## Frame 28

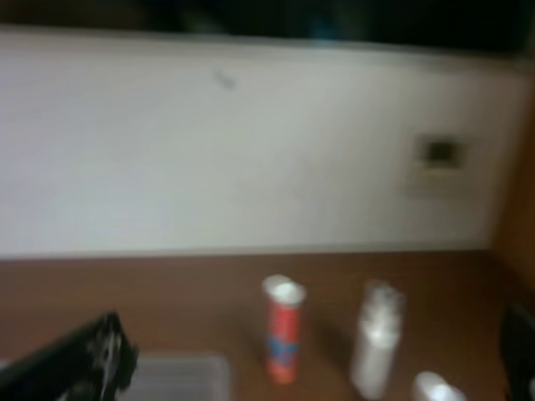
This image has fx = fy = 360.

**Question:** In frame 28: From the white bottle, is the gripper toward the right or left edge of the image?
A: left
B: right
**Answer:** A

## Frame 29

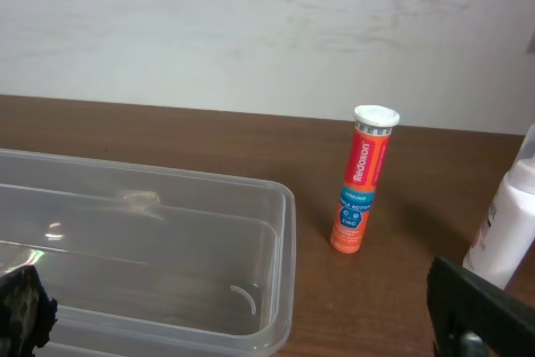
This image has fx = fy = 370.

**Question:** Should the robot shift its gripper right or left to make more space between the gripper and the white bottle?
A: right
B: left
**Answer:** B

